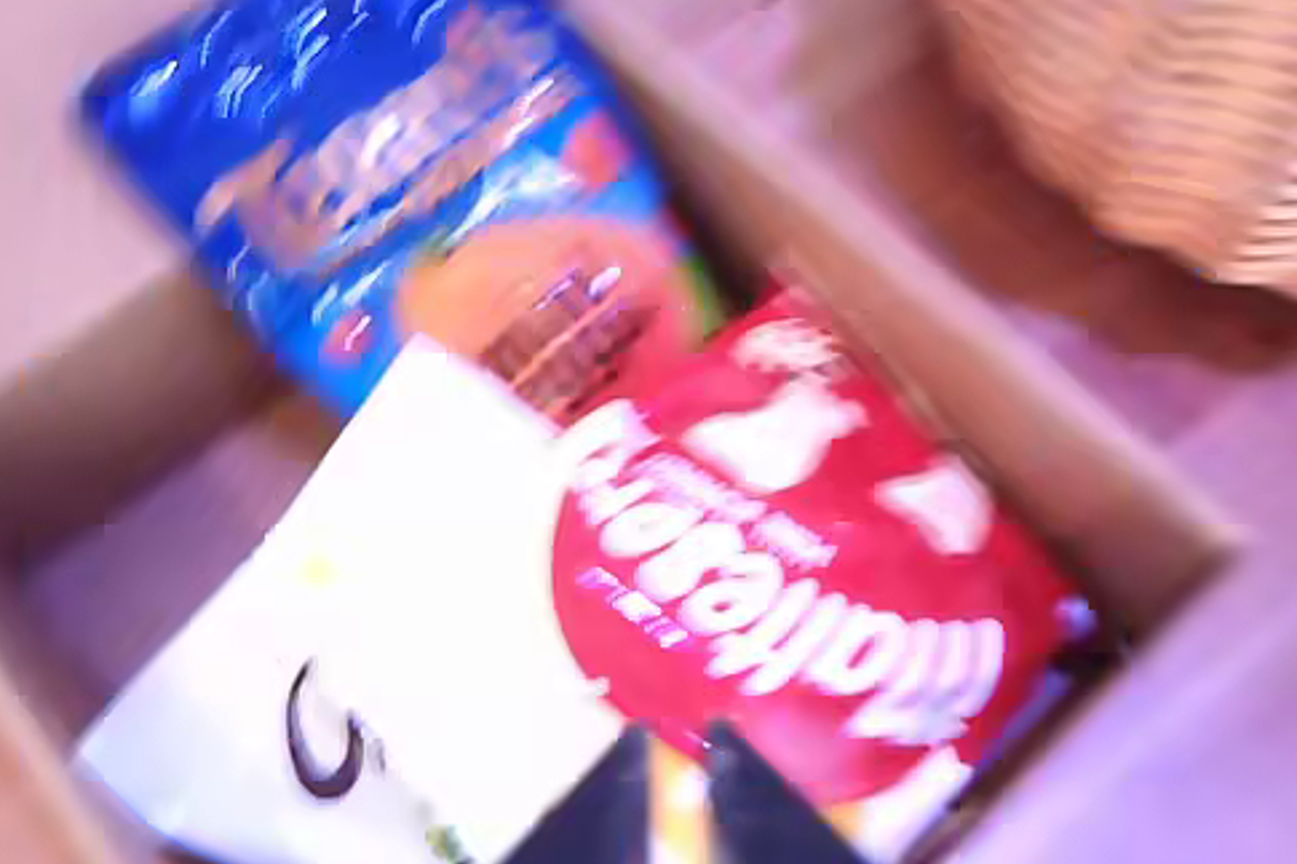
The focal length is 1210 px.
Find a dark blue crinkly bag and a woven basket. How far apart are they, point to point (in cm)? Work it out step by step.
Dark blue crinkly bag: at (389, 148), depth: about 27.1 cm
Woven basket: at (1215, 33), depth: about 25.3 cm
Offset across the image: about 17.7 cm
Depth offset = 27.1 - 25.3 = 1.8 cm
Distance = sqrt(offset across the image^2 + depth offset^2) = sqrt(17.7^2 + 1.8^2) = 17.8 cm
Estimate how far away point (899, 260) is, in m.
0.266
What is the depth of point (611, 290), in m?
0.283
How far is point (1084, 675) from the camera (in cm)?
29.1
